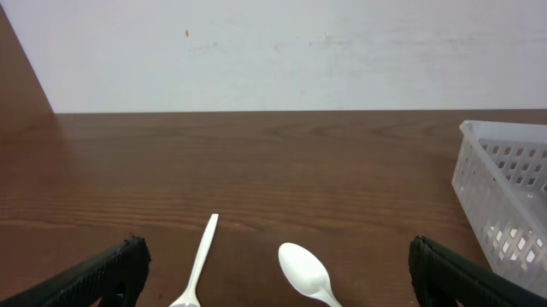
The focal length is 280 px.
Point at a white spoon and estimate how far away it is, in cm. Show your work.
Position in the image: (306, 274)
Opposite edges: (295, 288), (323, 267)
Size in the image = sqrt((323 - 295)^2 + (288 - 267)^2) = 35 px
True size ≈ 3.5 cm
Depth = focal length * true size / size in the image = 280 * 3.5 / 35 = 28.0 cm
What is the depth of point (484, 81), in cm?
55.6
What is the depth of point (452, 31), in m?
0.509
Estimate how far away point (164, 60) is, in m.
0.579
